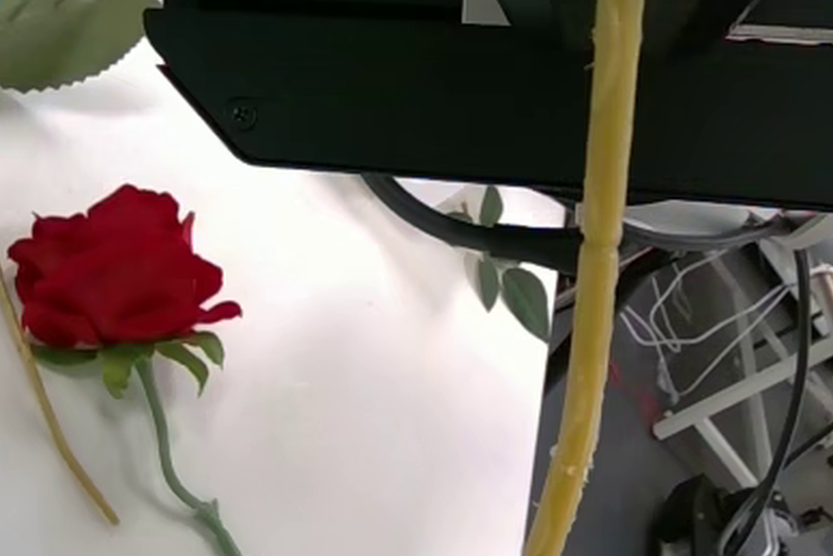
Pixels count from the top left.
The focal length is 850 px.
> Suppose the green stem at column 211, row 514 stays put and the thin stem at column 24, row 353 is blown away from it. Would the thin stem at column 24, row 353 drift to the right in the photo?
no
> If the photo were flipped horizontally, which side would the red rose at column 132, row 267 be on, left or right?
right
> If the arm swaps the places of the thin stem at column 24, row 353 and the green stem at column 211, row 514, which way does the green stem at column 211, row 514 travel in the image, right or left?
left
